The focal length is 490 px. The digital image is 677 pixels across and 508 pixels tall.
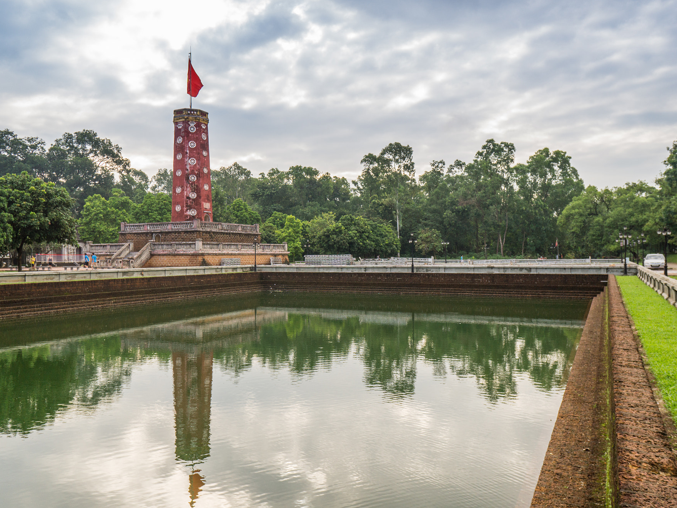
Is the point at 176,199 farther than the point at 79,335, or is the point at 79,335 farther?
the point at 176,199

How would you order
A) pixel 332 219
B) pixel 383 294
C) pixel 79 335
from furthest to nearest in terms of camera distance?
pixel 332 219, pixel 383 294, pixel 79 335

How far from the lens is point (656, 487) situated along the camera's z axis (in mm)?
3370

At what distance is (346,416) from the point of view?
31.0 feet

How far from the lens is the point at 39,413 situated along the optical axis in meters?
9.91

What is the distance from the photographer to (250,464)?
24.0ft

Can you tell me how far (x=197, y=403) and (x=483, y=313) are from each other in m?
18.8

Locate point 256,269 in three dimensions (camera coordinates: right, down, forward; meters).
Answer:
(-6.76, 1.27, 40.17)

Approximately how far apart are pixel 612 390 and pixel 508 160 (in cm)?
6854

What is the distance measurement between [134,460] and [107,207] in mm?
60805

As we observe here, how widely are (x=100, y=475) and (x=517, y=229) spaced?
69.4m

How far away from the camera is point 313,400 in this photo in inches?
416

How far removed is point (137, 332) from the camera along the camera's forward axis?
20.1 m

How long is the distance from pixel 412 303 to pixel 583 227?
40522 millimetres

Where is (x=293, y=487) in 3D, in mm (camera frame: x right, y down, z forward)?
(-602, 3149, 6610)

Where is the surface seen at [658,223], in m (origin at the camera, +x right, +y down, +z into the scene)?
(32.57, -3.09, 50.49)

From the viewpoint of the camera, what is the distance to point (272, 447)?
7.94 metres

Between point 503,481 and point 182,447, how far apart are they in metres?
4.99

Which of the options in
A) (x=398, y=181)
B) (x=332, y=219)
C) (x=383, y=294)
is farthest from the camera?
(x=398, y=181)

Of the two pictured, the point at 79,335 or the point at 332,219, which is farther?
the point at 332,219

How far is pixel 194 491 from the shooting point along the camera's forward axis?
258 inches

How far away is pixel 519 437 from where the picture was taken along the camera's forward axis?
8.26m

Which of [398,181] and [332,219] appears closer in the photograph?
[332,219]
